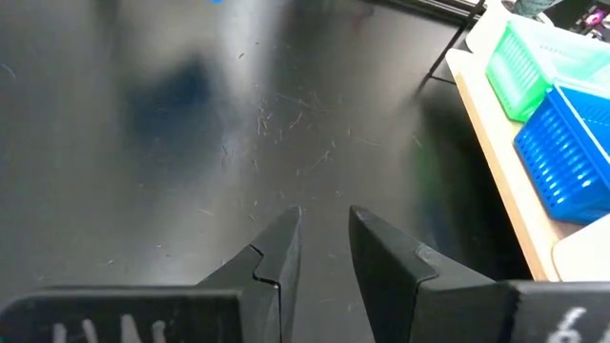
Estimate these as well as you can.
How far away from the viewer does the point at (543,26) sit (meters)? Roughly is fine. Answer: about 0.34 meters
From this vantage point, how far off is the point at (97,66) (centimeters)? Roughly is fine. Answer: about 28 centimeters
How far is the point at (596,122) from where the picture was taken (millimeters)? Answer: about 296 millimeters
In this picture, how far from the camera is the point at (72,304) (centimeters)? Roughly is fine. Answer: about 3 centimeters
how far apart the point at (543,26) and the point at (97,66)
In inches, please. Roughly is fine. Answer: about 18 inches
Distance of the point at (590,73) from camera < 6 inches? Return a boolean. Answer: false
